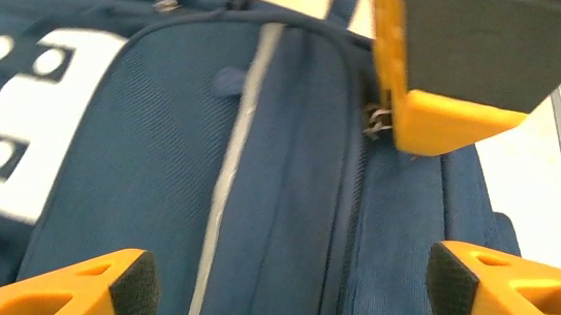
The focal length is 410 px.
Prompt: Along the gripper's pointing direction, would the large navy blue fabric backpack seen at (161, 113) lie beyond a 19 centimetres advance? Write 1 for yes and 0 for no.
Response: 0

Prompt: How far must I translate sideways so my jaws align with the large navy blue fabric backpack seen at (161, 113), in centimetres?
Response: Probably 6.5 centimetres to the left.

